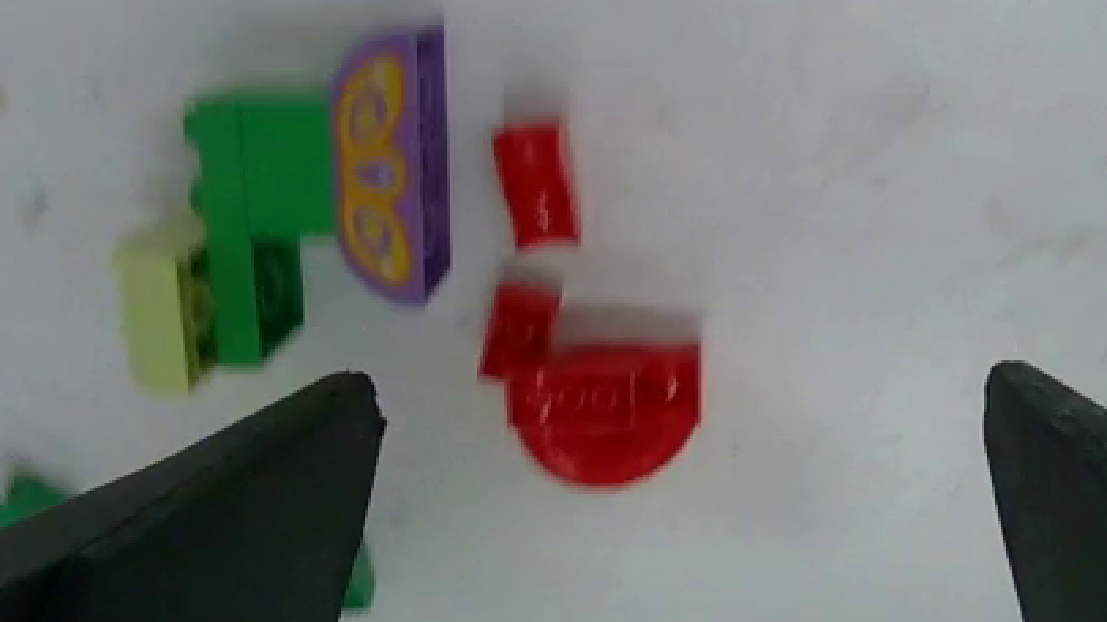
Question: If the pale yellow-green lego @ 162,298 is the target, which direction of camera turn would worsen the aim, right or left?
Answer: Right

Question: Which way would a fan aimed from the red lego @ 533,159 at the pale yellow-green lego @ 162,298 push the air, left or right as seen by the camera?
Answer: Left

